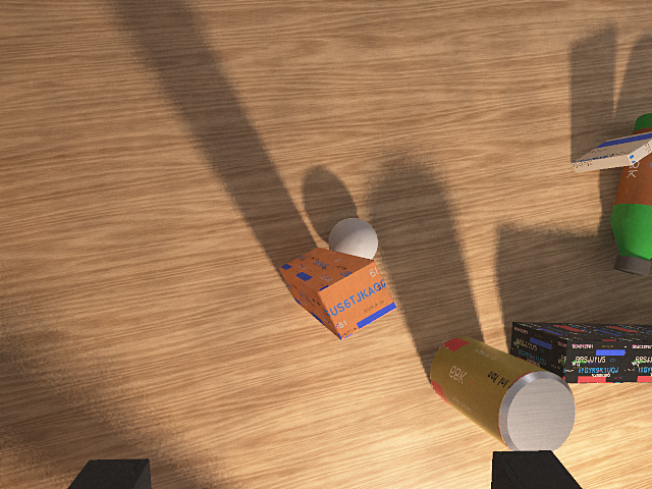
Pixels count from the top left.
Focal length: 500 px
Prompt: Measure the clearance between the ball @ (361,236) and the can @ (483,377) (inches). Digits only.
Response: 5

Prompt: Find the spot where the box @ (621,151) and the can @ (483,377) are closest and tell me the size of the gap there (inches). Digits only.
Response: 8

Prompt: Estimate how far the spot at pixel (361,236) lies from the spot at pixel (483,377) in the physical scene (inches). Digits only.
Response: 6

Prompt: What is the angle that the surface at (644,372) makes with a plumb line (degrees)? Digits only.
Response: 90

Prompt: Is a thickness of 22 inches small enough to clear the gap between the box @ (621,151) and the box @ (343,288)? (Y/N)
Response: N.

